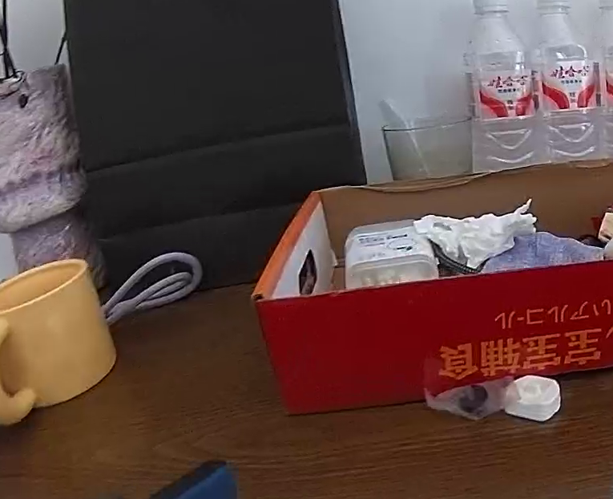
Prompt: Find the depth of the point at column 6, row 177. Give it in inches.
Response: About 21.4 inches.

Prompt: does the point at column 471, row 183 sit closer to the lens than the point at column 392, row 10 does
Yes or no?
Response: Yes

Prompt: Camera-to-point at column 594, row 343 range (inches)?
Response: I'd say 11.2 inches.

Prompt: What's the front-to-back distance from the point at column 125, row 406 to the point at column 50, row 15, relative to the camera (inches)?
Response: The gap is 9.4 inches.

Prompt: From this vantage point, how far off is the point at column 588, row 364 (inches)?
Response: 11.4 inches, roughly.

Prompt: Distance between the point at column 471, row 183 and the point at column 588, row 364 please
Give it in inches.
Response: It's about 9.1 inches.

